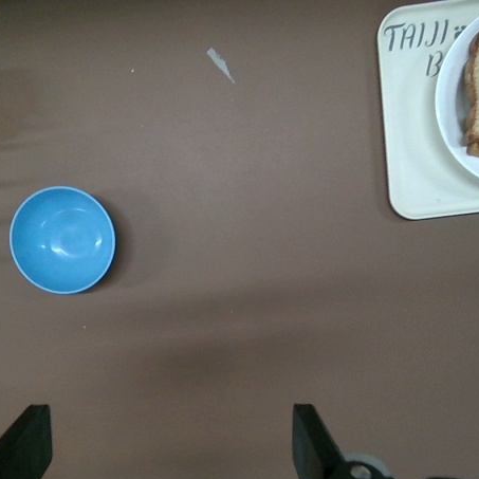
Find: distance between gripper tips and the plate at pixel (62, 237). 42.9cm
